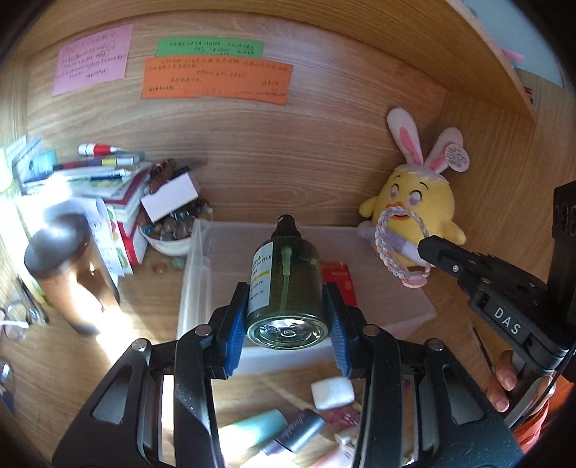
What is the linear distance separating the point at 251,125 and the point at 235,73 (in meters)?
0.08

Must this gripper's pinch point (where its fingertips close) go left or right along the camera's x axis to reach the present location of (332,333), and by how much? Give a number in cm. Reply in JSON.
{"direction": "right", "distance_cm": 2.0}

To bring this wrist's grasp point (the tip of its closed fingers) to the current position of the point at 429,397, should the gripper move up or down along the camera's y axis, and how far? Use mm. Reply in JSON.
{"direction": "down", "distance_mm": 17}

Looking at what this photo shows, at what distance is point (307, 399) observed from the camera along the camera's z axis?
0.17 m

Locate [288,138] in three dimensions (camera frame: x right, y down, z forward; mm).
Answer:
(0, -144, 317)

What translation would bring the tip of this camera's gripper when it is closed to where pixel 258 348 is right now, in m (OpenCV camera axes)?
(-0.022, 0.049, 0.015)

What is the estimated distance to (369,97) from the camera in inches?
11.71

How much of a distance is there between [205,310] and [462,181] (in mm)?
465

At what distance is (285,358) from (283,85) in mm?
329

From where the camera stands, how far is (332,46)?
0.767ft

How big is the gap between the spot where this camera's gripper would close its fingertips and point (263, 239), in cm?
15.4

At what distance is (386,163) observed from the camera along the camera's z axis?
15.17 inches

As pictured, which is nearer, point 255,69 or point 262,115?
point 255,69

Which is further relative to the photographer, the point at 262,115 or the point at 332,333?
the point at 262,115

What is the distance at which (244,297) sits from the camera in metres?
0.10

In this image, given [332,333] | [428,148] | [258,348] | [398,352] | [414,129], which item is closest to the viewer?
[398,352]

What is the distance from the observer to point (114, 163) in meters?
0.21

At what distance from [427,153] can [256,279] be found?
1.482 feet

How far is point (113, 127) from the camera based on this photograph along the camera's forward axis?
0.22 metres

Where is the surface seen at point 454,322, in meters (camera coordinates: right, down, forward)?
(0.285, 0.153, 0.277)

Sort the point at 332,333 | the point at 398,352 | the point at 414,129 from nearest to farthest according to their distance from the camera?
the point at 398,352, the point at 332,333, the point at 414,129

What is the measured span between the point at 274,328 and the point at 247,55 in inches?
12.24

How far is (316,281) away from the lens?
0.11 metres

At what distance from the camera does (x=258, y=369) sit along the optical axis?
186 mm

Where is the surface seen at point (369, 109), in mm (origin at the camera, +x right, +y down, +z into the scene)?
(135, -207, 312)

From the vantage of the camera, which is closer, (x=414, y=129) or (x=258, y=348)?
(x=258, y=348)

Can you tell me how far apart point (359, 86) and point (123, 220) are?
1.259ft
